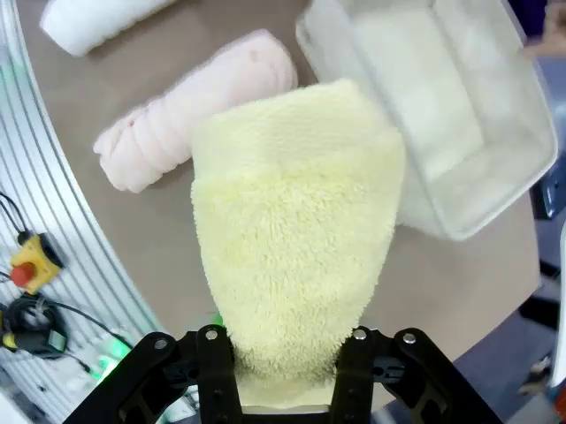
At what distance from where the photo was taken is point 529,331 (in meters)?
1.543

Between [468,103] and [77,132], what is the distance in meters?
0.518

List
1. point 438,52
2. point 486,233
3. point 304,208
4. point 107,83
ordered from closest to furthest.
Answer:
point 304,208
point 107,83
point 438,52
point 486,233

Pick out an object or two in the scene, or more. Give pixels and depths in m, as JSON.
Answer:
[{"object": "emergency stop button", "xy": [31, 261], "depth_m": 0.413}, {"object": "yellow towel", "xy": [296, 239], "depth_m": 0.091}]

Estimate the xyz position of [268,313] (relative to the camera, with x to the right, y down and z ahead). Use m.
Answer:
(-0.005, 0.030, 0.100)

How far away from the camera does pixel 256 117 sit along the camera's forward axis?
0.089 meters

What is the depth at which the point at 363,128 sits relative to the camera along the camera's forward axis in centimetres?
8.9

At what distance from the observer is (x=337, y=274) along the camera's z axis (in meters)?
0.097

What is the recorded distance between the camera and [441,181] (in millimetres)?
380

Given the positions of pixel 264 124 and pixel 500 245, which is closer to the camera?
pixel 264 124

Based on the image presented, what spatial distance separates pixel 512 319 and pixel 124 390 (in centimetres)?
204.8

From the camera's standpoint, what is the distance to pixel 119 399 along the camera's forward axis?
7.1cm

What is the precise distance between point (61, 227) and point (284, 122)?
0.553 metres

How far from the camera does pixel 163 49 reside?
316 millimetres

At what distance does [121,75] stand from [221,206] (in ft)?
1.068

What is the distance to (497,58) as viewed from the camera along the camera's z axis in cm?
30.2

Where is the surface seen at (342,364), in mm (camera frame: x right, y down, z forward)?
(19, 47, 95)
